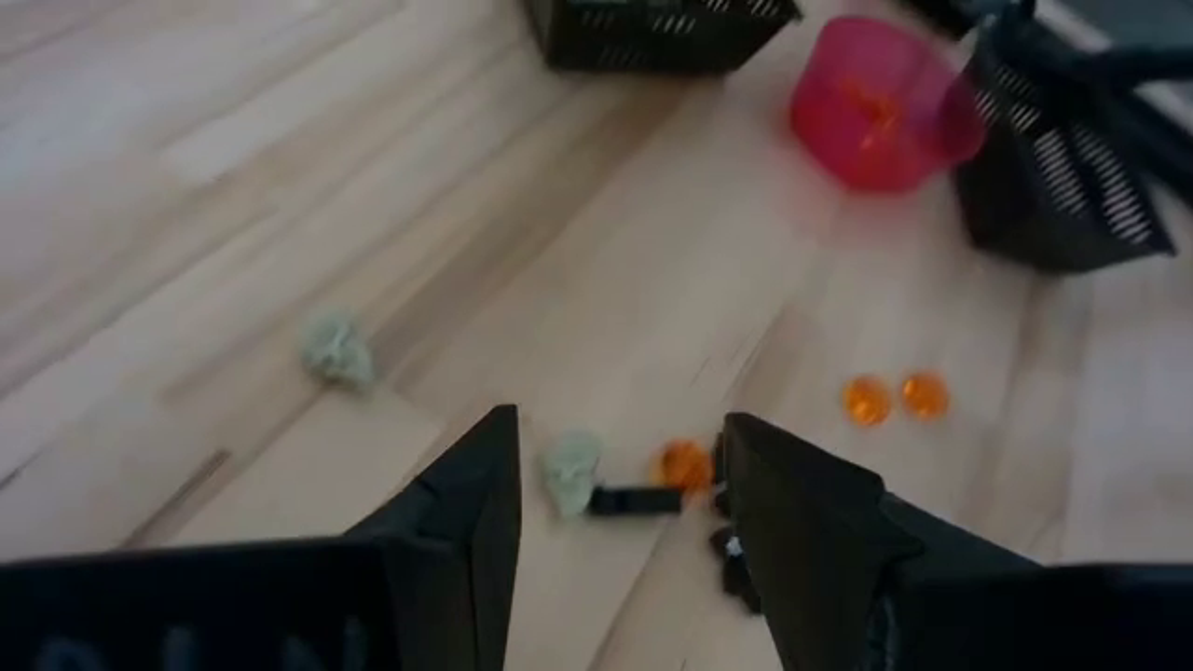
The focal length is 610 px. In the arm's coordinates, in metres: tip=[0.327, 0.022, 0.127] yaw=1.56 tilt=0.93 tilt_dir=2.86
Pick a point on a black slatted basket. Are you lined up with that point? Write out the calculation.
Black slatted basket: pixel (630, 36)
Where the gripper would land, going straight down: (506, 569)
Gap right in the picture ≈ 0.036 m
Gap up in the picture ≈ 0.264 m
Picture right, in the arm's axes = (cos(yaw), sin(yaw)) = (cos(1.56), sin(1.56)) = (0.011, 1.000)
Picture up, in the arm's axes = (-sin(yaw), cos(yaw)) = (-1.000, 0.011)
Move = gap right × picture right + gap up × picture up = 0.036 × (0.011, 1.000) + 0.264 × (-1.000, 0.011) = (-0.264, 0.039) m
Goal = tip + move = (0.327, 0.022) + (-0.264, 0.039) = (0.063, 0.061) m
Length of the move = √((-0.264)² + 0.039²) = 0.267 m
Lined up (within 0.02 m)? 0.267 ≥ 0.02, so no
